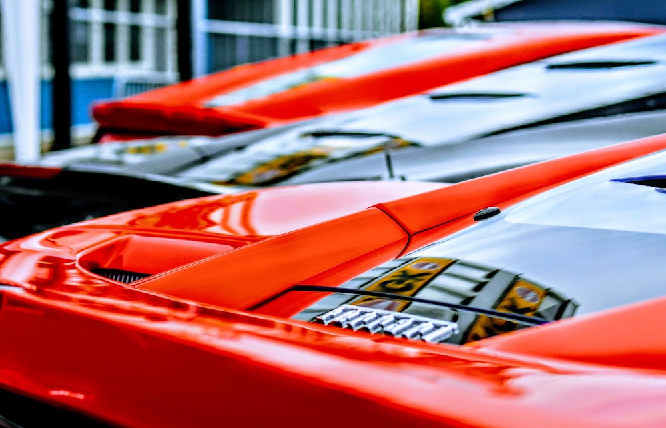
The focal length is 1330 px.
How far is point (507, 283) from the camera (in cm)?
249.1
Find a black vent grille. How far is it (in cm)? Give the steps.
Pixel: (120, 275)
Endpoints: (92, 271), (150, 275)
Span in the image = sqrt((150 - 92)^2 + (275 - 271)^2) = 58 px
True span: about 12.6 cm
Distance = focal length * true span / span in the image = 1330 * 12.6 / 58 = 288.9 cm
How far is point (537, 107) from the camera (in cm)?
409.3
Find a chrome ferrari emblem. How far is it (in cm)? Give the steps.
Pixel: (389, 323)
Endpoints: (315, 318), (457, 331)
Span in the image = sqrt((457 - 315)^2 + (331 - 318)^2) = 143 px
True span: about 25.9 cm
Distance = focal length * true span / span in the image = 1330 * 25.9 / 143 = 240.9 cm
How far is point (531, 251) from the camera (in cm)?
257.4
